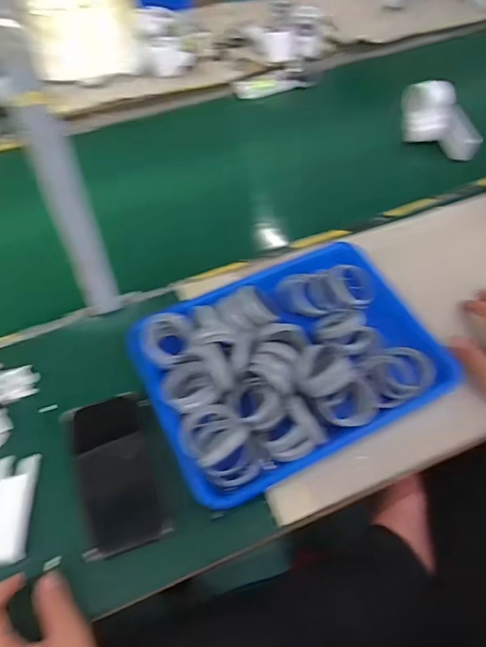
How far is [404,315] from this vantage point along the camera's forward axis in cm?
63.5

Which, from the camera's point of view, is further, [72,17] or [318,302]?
[318,302]

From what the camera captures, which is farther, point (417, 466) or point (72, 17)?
point (417, 466)

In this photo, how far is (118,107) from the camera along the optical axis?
3.161 ft

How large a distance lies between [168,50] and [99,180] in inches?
17.36

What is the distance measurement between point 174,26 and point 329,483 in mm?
1089

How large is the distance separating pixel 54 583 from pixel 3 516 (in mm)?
88

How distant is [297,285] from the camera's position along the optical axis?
64.1cm

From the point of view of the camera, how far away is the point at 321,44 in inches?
42.25

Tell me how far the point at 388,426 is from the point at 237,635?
0.360m

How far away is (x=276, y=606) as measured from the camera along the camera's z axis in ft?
2.085

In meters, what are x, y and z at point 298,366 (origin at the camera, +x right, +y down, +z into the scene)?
(0.063, 0.049, 0.548)

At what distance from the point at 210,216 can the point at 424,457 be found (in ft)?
1.455

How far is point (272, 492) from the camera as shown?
1.695 ft

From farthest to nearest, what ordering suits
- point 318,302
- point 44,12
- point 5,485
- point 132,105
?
point 132,105 > point 318,302 > point 5,485 > point 44,12

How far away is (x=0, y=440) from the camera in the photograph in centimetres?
52.9

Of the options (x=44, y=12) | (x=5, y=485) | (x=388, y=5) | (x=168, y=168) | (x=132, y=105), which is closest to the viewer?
(x=44, y=12)

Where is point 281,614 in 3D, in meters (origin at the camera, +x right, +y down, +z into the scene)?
(0.051, 0.384, 0.632)

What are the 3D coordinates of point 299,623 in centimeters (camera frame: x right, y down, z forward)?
(7.3, 38.8, 62.1)

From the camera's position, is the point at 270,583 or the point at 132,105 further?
the point at 132,105

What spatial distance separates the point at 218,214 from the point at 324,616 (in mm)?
567

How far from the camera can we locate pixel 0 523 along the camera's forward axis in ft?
1.571

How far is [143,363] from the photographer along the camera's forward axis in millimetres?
561
